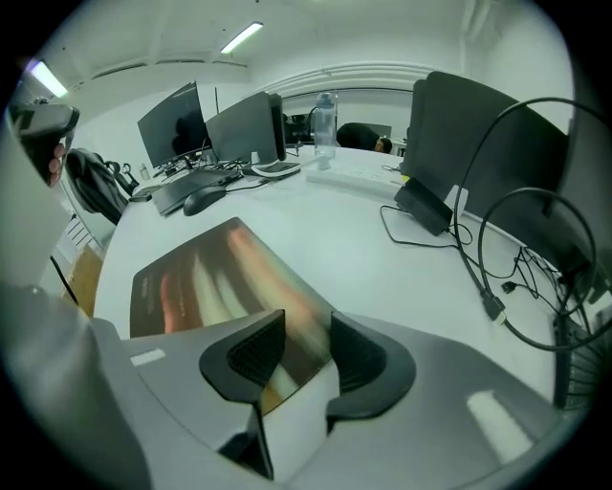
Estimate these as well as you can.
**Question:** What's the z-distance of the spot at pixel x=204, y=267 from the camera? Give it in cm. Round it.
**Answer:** 15 centimetres

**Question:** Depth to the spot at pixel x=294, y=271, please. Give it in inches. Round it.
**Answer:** 6 inches

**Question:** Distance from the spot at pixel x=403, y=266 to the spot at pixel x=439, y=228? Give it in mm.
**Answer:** 96 millimetres

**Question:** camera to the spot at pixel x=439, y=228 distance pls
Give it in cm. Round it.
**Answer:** 16 centimetres

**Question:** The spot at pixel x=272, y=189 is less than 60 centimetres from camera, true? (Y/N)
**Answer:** Y

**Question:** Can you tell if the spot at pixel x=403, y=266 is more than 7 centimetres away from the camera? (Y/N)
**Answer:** Y

